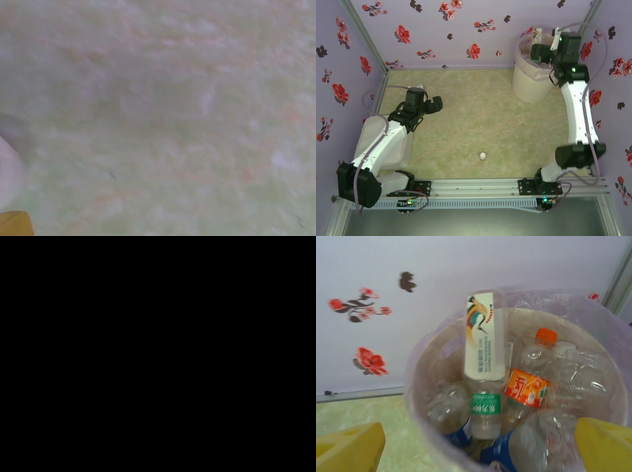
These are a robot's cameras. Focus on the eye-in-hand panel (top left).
Input: For the log: distance between the point at <300, 116> and the green table at pixel <205, 83>?
(A) 9 inches
(B) 2 inches
(C) 5 inches
(D) 18 inches
Output: (C) 5 inches
Input: For the log: distance between the point at <253, 145> and the point at <88, 124>?
(A) 3 inches
(B) 1 inch
(C) 7 inches
(D) 14 inches
Output: (C) 7 inches
Input: For the log: distance between the point at <213, 65> and the point at <55, 181>?
(A) 8 inches
(B) 69 inches
(C) 34 inches
(D) 16 inches
Output: (A) 8 inches
Input: For the log: distance between the point at <302, 68> and the point at <45, 192>?
(A) 12 inches
(B) 7 inches
Output: (A) 12 inches
Input: How far back from the lens is the green table at pixel <205, 83>?
(A) 13 inches
(B) 24 inches
Output: (A) 13 inches
Input: Of the two, the point at <300, 116> and the point at <55, 181>, which is closest to the camera?
(A) the point at <55, 181>
(B) the point at <300, 116>
Output: (A) the point at <55, 181>
